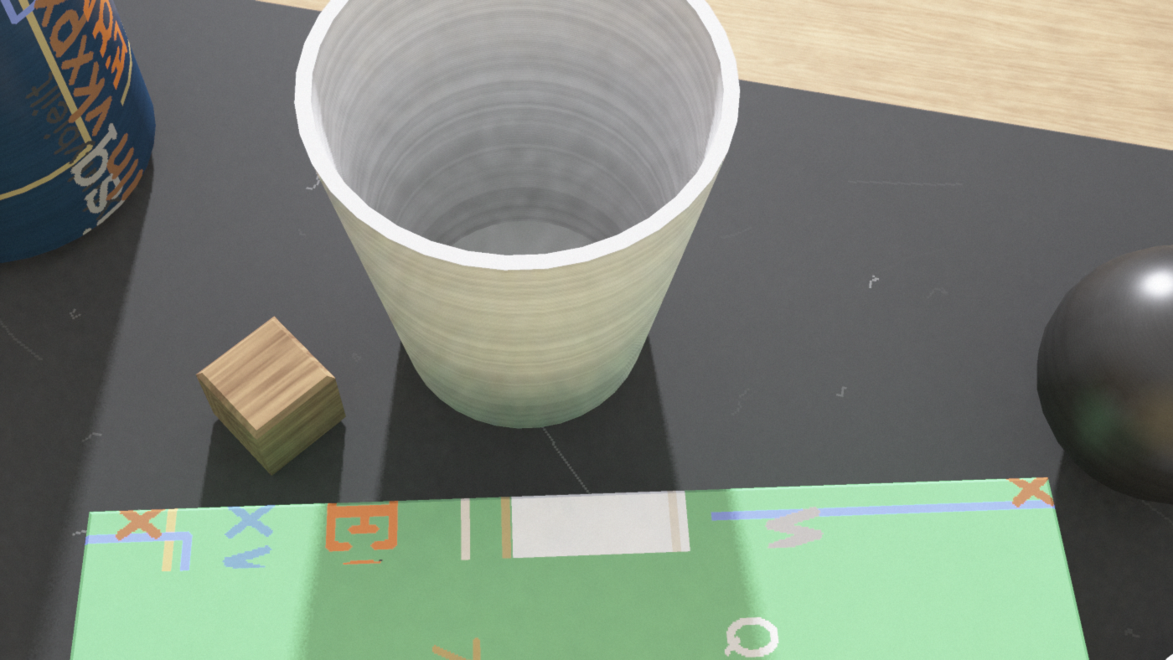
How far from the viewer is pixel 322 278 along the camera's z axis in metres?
0.353

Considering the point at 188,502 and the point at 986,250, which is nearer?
the point at 188,502

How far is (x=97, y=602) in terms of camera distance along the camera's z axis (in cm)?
27.4

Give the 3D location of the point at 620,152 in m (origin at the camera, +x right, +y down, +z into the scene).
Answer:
(0.008, -0.041, 0.326)

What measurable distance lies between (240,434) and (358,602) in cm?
6.4

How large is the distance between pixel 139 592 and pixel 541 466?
0.095 meters

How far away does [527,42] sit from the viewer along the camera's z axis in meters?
0.311

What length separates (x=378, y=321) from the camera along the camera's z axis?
347 mm

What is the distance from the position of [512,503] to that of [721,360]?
0.080 meters

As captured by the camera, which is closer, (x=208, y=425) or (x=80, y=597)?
(x=80, y=597)

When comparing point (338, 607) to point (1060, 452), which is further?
point (1060, 452)

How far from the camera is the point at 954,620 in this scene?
27.6cm

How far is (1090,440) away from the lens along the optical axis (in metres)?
0.301

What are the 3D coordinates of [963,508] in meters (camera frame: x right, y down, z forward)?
(0.076, 0.036, 0.288)

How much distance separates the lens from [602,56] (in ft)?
1.013

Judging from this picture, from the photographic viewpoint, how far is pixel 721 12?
146.8cm

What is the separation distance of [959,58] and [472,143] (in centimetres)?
120.8
